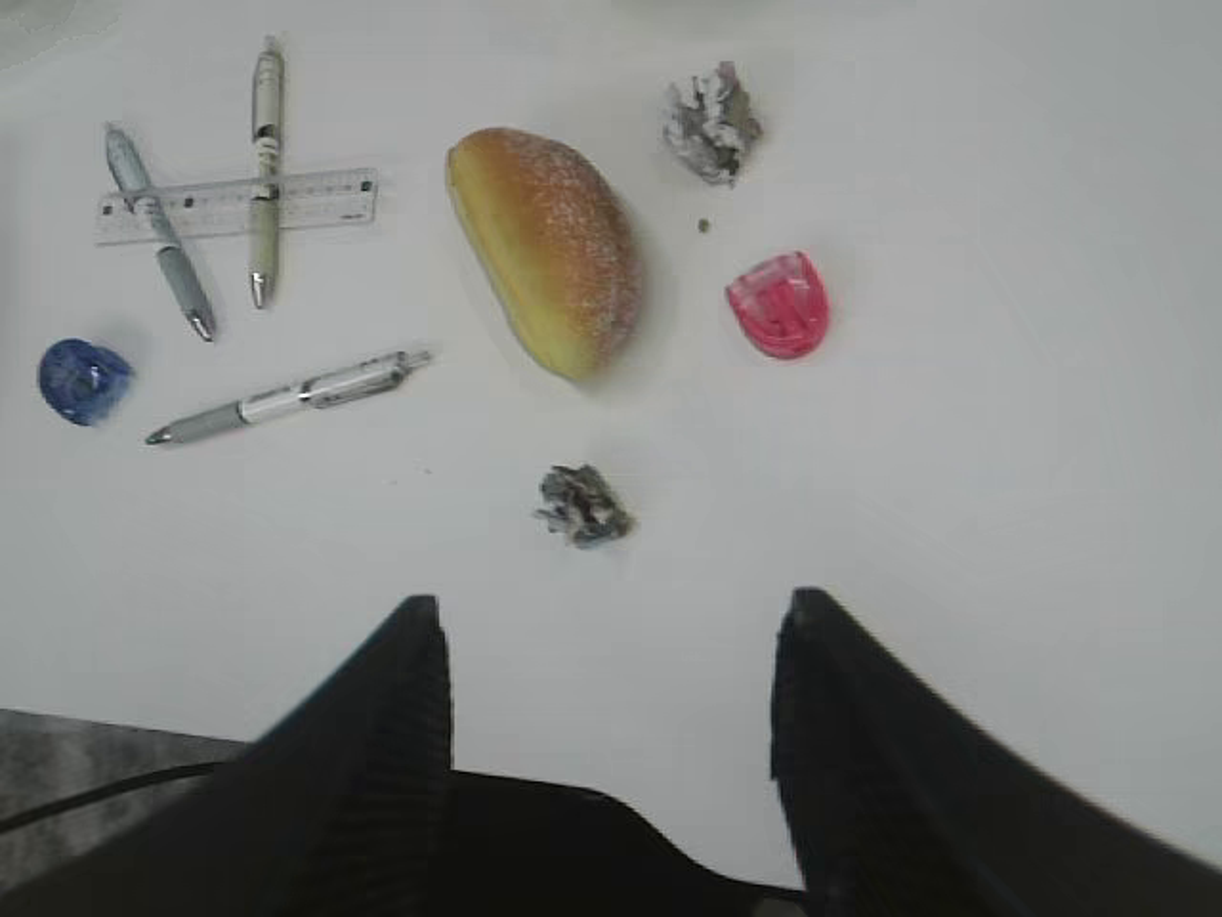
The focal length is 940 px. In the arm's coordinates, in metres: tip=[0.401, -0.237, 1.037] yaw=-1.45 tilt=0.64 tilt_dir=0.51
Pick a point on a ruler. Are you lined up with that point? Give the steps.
Ruler: pixel (319, 199)
Going straight down, the gripper lands at: (775, 585)
Offset right in the image ≈ -0.213 m
Offset up in the image ≈ 0.187 m
Image right, in the arm's axes = (cos(yaw), sin(yaw)) = (cos(-1.45), sin(-1.45)) = (0.121, -0.993)
Image up, in the arm's axes = (-sin(yaw), cos(yaw)) = (0.993, 0.121)
Move = offset right × image right + offset up × image up = -0.213 × (0.121, -0.993) + 0.187 × (0.993, 0.121) = (0.160, 0.234) m
New position = tip + move = (0.401, -0.237) + (0.160, 0.234) = (0.561, -0.003) m
Length of the move = √(0.160² + 0.234²) = 0.283 m
Lined up (within 0.02 m)? 0.283 ≥ 0.02, so no
